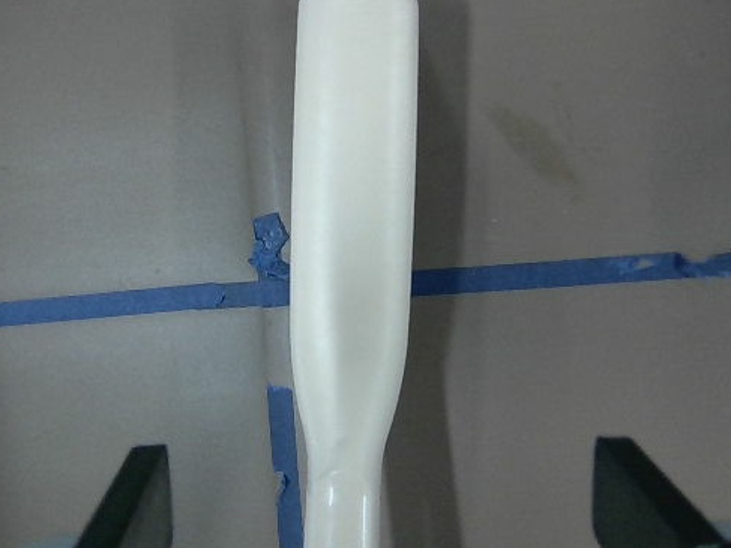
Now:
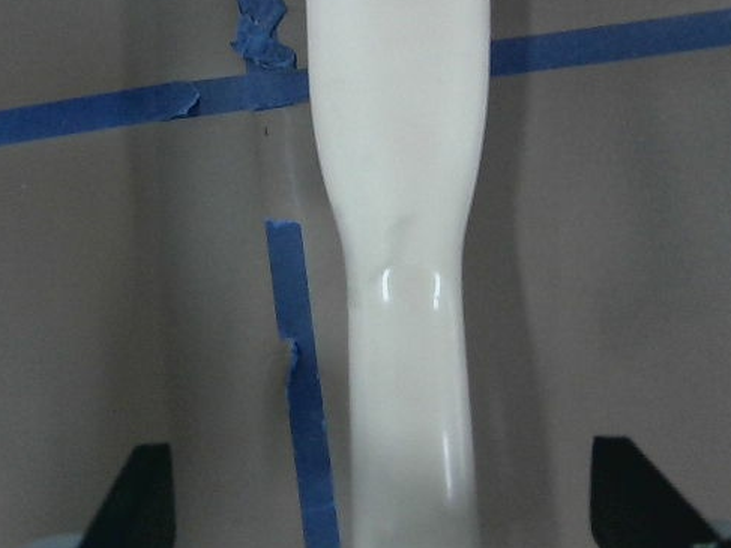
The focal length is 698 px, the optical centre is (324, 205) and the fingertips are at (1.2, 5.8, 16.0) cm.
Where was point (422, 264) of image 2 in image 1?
[353, 473]
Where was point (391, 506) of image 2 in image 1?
out of view
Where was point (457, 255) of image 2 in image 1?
[378, 464]
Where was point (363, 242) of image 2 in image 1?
[317, 450]
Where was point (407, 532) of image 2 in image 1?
out of view
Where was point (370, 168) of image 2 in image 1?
[326, 397]
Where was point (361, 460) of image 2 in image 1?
out of view
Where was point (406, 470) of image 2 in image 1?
out of view
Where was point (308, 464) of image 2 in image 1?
out of view
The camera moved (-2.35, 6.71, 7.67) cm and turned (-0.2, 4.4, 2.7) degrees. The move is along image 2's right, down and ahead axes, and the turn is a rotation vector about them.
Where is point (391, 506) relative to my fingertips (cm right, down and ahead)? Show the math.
Match in image 1: out of view, so can't triangulate
Estimated depth ≈ 14.9 cm
Right of the camera = (x − centre x) × depth ÷ focal length = (391 − 324) × 14.9 ÷ 698 = 1.4 cm
Down from the camera = (y − centre y) × depth ÷ focal length = (506 − 205) × 14.9 ÷ 698 = 6.4 cm
From the fingertips = (right, down, depth) − fingertips = (1.4, 6.4, 14.9) − (1.2, 5.8, 16.0) = (0.2, 0.6, -1.1) cm
Would closing now pinch that exact spot? yes
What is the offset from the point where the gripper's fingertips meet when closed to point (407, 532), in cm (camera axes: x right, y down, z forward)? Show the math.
Match in image 1: out of view, so can't triangulate
Estimated depth ≈ 14.9 cm
Right of the camera = (x − centre x) × depth ÷ focal length = (407 − 324) × 14.9 ÷ 698 = 1.8 cm
Down from the camera = (y − centre y) × depth ÷ focal length = (532 − 205) × 14.9 ÷ 698 = 7.0 cm
From the fingertips = (right, down, depth) − fingertips = (1.8, 7.0, 14.9) − (1.2, 5.8, 16.0) = (0.6, 1.2, -1.1) cm
Would closing now pinch that exact spot? maybe
